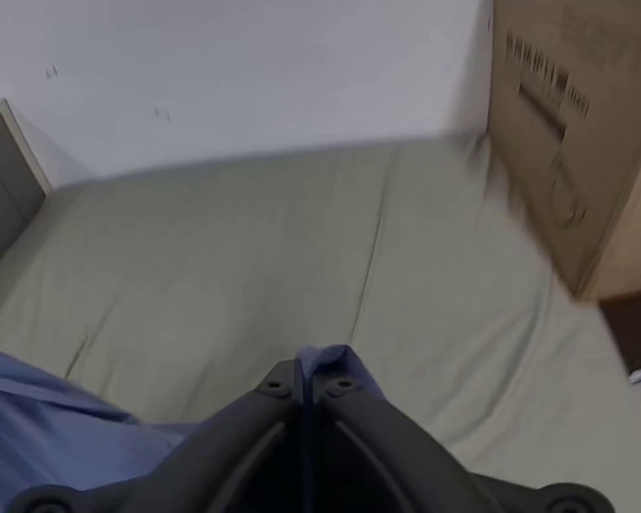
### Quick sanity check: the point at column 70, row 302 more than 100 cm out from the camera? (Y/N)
N.

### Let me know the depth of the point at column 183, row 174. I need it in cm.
101.7

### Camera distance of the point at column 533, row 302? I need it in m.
0.575

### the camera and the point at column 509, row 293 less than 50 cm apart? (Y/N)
N.

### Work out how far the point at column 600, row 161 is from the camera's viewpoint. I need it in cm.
44.8

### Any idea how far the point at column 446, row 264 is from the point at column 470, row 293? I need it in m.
0.077

